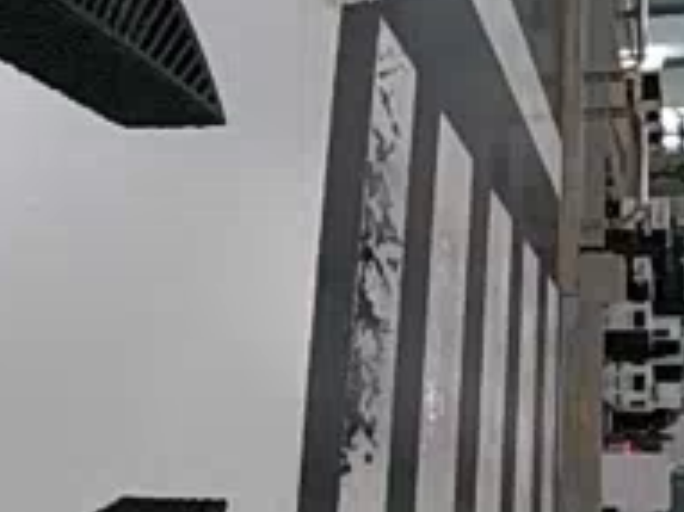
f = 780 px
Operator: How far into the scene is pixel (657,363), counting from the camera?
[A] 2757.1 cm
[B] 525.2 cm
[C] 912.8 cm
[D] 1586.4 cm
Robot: C
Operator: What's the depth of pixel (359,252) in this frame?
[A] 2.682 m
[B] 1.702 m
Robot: A
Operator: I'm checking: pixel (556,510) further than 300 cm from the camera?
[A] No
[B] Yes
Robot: B
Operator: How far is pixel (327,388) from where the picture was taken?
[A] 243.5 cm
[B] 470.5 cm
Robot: A
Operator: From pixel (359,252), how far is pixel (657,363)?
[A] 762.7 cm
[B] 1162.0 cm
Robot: A
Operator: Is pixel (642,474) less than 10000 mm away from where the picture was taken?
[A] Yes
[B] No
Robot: A
